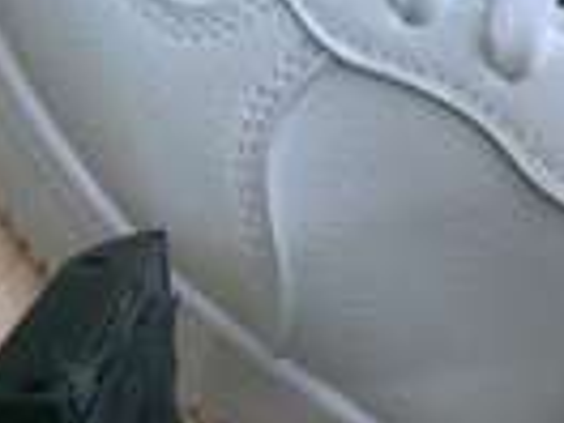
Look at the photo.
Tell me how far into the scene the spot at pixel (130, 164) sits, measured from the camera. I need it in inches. About 6 in
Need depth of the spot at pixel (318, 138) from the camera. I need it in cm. About 13 cm
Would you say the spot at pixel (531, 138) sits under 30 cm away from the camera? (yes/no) Yes
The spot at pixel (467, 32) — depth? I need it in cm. About 13 cm
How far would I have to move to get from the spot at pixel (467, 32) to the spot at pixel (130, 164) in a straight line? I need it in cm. About 5 cm
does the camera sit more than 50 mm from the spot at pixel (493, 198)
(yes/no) Yes
